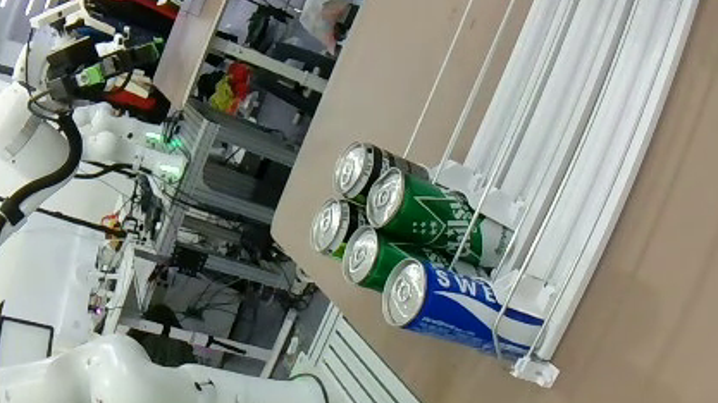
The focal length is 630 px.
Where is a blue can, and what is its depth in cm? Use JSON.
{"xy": [429, 300], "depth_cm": 43.3}
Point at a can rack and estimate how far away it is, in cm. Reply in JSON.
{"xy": [548, 167], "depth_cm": 53.0}
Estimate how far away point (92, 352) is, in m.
0.929
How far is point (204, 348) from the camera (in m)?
3.148
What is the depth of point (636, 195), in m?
0.444
